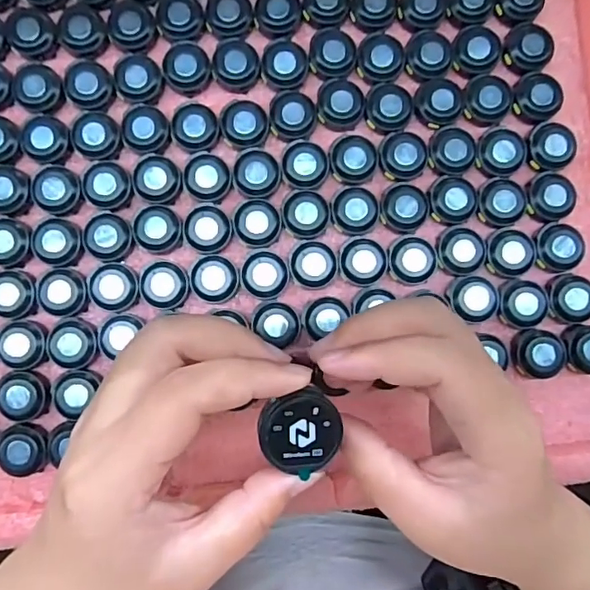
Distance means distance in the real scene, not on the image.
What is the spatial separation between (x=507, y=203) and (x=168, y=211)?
0.679 feet

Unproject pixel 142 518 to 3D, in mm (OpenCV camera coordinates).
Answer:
(-48, 71, 161)

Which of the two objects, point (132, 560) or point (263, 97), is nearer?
point (132, 560)

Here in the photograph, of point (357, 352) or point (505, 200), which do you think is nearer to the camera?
point (357, 352)

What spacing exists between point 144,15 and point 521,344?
12.10 inches

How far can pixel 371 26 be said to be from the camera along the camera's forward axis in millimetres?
321

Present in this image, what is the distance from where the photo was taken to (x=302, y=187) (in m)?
0.317

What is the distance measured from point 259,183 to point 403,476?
0.193 m

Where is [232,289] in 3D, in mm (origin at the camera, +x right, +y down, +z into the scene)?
(-38, -3, 308)

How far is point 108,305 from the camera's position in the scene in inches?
12.10

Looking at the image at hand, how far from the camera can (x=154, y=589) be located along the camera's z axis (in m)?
0.171

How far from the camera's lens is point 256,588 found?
1.106ft

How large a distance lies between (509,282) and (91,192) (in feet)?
0.855

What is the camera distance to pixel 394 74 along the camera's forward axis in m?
0.319

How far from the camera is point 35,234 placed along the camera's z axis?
30.9 cm

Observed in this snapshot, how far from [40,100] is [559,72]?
13.07 inches

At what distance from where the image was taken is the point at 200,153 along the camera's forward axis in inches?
12.40

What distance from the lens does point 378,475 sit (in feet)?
0.625

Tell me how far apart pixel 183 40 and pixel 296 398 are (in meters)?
0.252

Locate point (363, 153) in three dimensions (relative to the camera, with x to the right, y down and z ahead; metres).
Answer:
(0.042, -0.087, 0.313)

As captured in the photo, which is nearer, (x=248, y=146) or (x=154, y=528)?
(x=154, y=528)
